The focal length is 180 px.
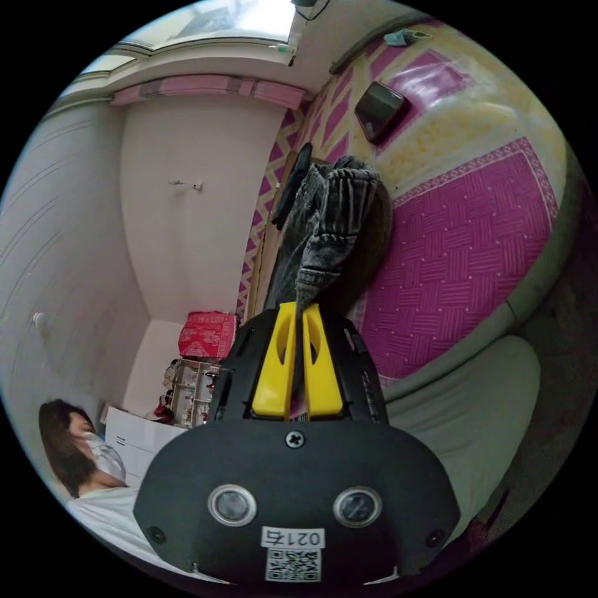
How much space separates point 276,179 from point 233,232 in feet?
3.202

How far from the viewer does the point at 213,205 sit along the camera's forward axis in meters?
1.978

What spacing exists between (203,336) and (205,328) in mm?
182

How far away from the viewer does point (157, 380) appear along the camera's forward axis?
2733 mm

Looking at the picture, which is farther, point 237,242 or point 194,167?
point 237,242

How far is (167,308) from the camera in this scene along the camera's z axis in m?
3.361

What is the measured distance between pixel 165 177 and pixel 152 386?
3724 millimetres

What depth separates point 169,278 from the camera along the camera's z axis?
2.788 m

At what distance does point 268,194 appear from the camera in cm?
191.9

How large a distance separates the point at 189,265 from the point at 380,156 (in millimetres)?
3203

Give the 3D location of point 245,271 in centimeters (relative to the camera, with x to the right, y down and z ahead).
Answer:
(-91.8, -53.8, 283.9)

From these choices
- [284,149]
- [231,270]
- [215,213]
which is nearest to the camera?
[284,149]

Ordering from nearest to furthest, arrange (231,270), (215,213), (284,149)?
(284,149) < (215,213) < (231,270)

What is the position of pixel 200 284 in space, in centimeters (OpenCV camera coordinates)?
(-187.2, -35.7, 298.0)

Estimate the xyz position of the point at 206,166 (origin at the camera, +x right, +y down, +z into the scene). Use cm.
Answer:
(-114.7, -167.0, 158.3)

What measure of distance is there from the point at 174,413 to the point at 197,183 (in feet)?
12.405

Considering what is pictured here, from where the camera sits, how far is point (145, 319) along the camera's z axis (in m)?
3.329

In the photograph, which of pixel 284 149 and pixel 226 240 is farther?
pixel 226 240

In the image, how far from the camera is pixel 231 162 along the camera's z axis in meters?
1.601

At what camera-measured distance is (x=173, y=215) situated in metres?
1.963

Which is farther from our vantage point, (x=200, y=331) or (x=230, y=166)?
(x=200, y=331)

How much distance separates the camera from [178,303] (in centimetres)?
327.8

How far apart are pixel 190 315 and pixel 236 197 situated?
272.7cm
